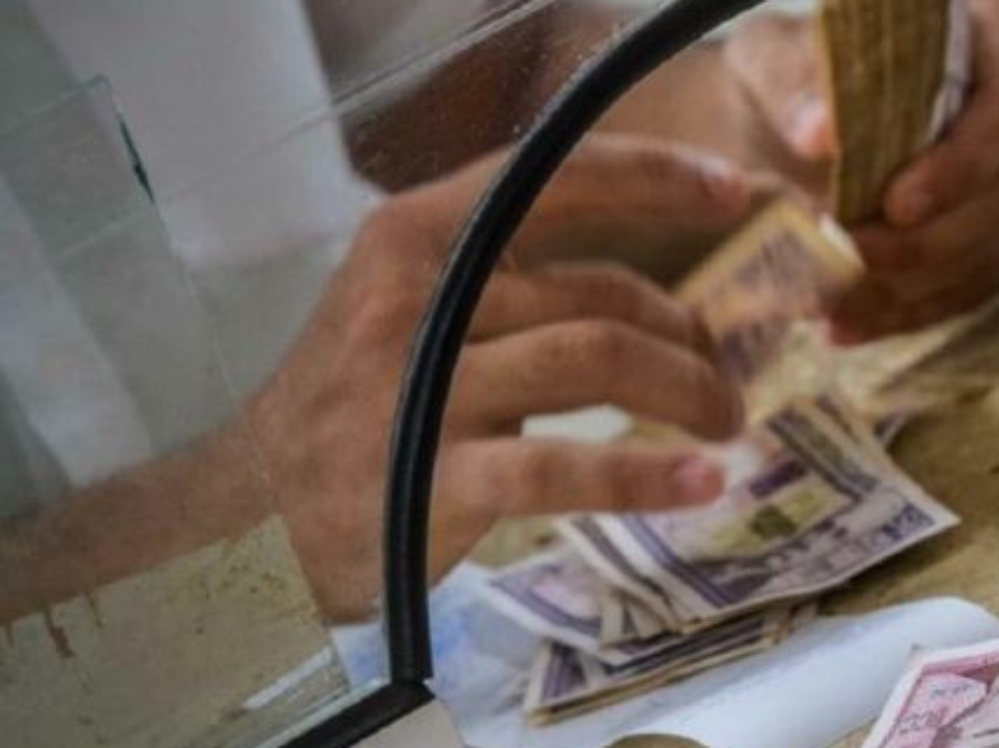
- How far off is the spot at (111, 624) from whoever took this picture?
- 0.814 meters
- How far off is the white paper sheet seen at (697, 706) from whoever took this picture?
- 0.935 meters
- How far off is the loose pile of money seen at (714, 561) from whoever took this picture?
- 1.014 meters
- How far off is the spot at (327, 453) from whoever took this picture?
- 0.850 meters
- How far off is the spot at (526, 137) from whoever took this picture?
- 0.838 meters
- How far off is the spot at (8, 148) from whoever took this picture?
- 0.804 meters
